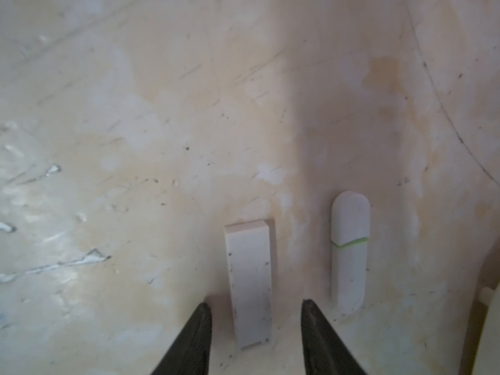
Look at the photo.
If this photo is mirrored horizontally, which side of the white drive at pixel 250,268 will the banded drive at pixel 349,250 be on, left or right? left
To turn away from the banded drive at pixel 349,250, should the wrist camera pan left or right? left
